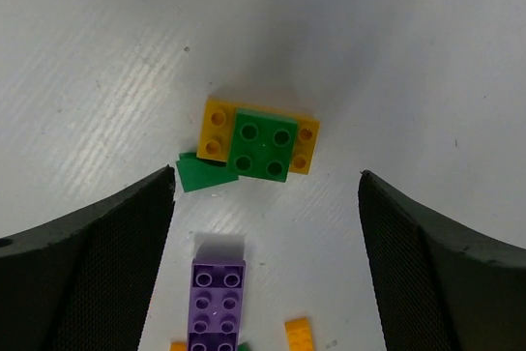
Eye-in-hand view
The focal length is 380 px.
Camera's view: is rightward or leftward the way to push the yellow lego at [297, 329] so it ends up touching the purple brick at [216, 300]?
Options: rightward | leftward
leftward
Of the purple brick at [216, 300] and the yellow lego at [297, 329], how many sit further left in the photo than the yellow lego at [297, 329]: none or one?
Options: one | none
one
